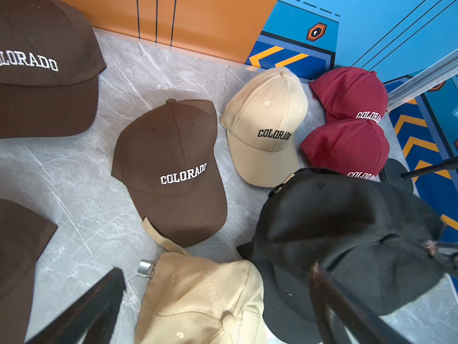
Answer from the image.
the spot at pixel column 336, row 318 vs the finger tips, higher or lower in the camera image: lower
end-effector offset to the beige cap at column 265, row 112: right by 92 mm, up by 10 mm, forward by 318 mm
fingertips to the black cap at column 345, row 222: 162 mm
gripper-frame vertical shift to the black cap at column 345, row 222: down by 45 mm
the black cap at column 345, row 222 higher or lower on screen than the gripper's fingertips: higher
